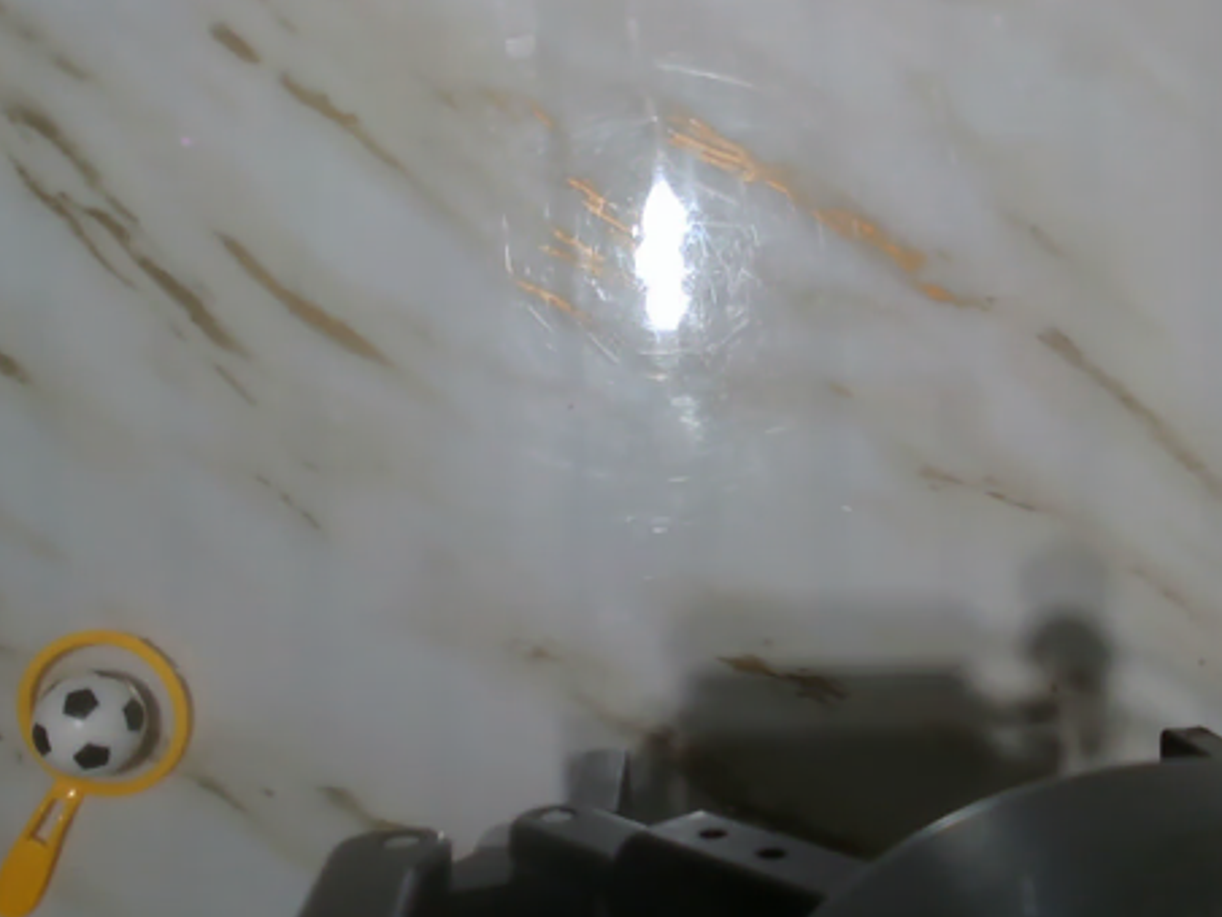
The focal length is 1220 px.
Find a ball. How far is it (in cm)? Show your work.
Pixel: (90, 715)
Endpoints: (90, 674), (90, 774)
Size in pixels = 774 - 674 = 100 px
True size ≈ 3.2 cm
Distance = focal length × true size / size in pixels = 1220 × 3.2 / 100 = 39.0 cm
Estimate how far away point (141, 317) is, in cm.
42.8
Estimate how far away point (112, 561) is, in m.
0.43
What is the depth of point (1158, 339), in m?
0.43
